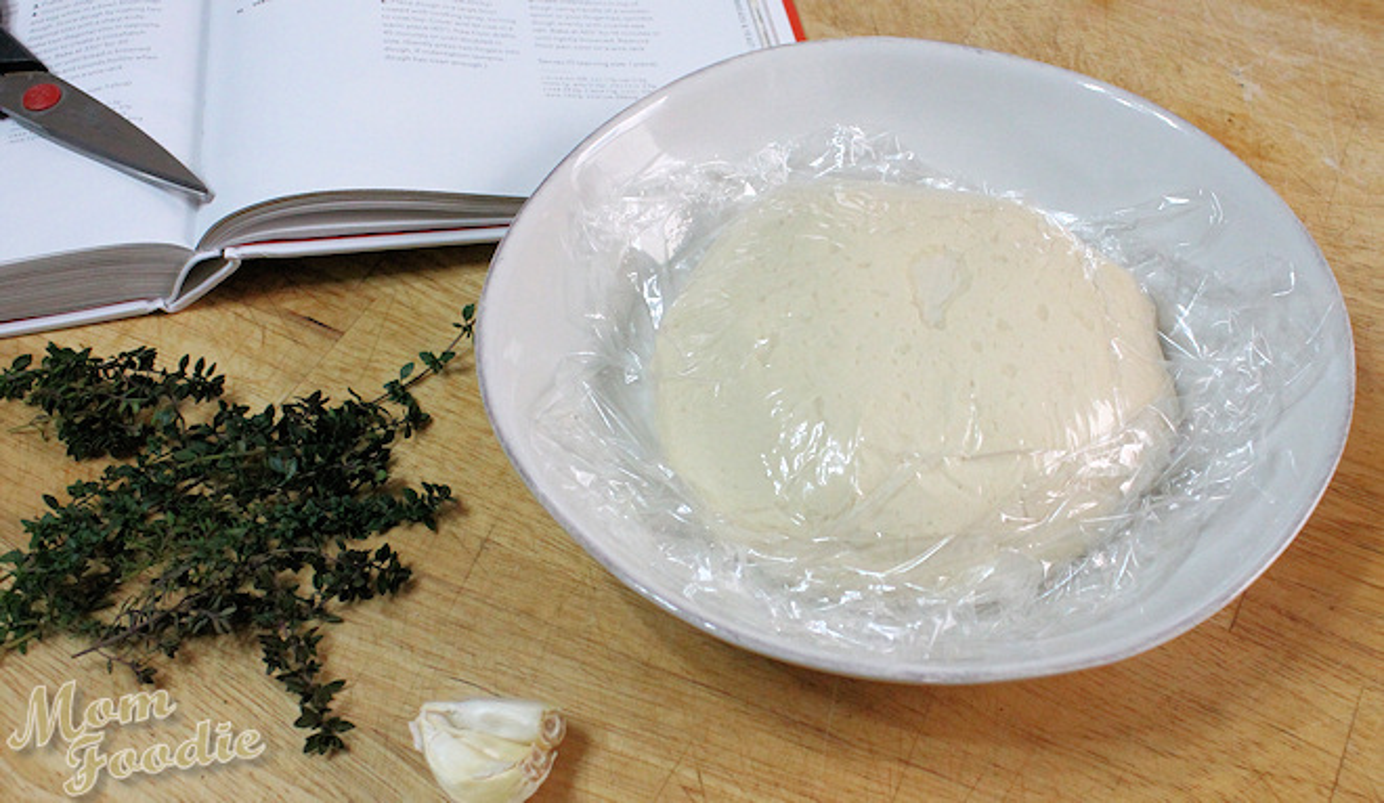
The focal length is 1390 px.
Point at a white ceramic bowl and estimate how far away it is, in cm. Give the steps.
Location: (992, 152)
Opposite edges: (521, 221), (1351, 372)
Apparent size = √((1351 − 521)² + (372 − 221)²) = 844 px
True size ≈ 29.4 cm
Depth = focal length × true size ÷ apparent size = 1390 × 29.4 ÷ 844 = 48.4 cm
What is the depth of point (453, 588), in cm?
44.1
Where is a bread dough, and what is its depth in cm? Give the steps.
Location: (909, 382)
Opposite edges: (653, 365), (1173, 403)
Apparent size = √((1173 − 653)² + (403 − 365)²) = 521 px
True size ≈ 15.9 cm
Depth = focal length × true size ÷ apparent size = 1390 × 15.9 ÷ 521 = 42.4 cm
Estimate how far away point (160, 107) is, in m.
0.55
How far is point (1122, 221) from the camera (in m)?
0.49
